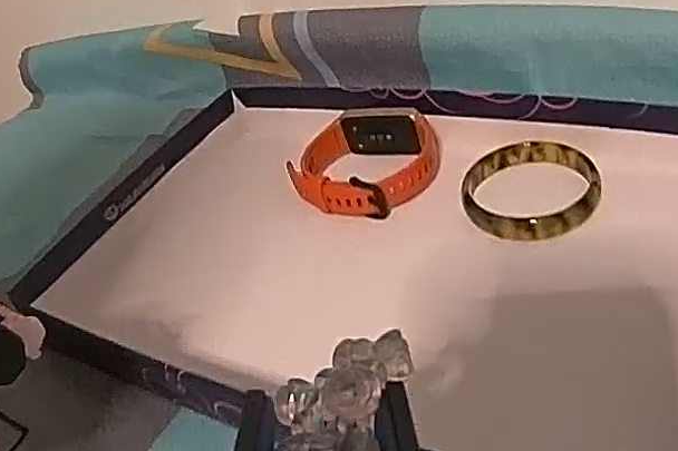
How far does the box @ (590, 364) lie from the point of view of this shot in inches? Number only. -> 8.6
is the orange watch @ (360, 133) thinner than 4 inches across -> yes
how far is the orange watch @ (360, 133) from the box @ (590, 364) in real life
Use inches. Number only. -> 7.0
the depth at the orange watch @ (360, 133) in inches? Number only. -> 13.7
